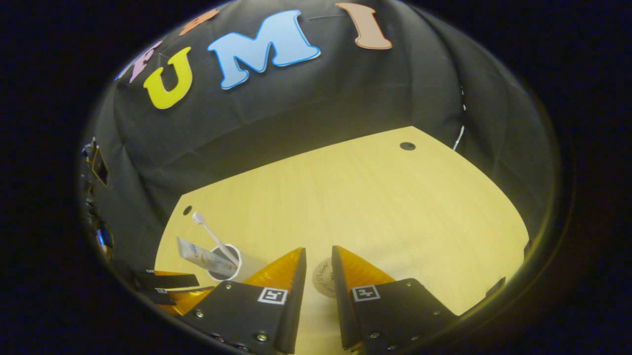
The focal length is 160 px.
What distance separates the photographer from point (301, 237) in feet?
1.019

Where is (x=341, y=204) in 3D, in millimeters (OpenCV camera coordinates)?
(66, 29, 349)

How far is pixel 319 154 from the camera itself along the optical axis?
545mm

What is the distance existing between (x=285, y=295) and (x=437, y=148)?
56.3 cm

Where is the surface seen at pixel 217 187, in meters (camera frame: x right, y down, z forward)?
(-0.408, -0.029, 0.619)

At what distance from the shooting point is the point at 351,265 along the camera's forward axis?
11.0 centimetres

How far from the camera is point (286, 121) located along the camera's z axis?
1.601 ft

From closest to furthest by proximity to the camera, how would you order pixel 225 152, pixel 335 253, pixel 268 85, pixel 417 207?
pixel 335 253, pixel 417 207, pixel 268 85, pixel 225 152

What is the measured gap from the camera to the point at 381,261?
0.227m

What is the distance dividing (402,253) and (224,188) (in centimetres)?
63.0

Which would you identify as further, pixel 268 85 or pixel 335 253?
pixel 268 85

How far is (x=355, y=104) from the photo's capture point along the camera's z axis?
44.8 cm

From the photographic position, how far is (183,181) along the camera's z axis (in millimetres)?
651

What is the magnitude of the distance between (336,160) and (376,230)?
0.935 feet

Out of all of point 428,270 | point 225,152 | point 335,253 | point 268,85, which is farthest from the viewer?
point 225,152

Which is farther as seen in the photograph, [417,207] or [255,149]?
[255,149]

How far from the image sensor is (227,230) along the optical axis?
1.282 feet

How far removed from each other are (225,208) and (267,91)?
1.457ft

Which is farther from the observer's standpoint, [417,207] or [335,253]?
[417,207]

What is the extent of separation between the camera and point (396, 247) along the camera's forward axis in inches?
9.34

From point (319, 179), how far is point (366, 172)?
12.8 centimetres

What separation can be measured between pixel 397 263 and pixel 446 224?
0.438ft

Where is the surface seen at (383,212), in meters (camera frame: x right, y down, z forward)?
(0.143, 0.044, 0.300)
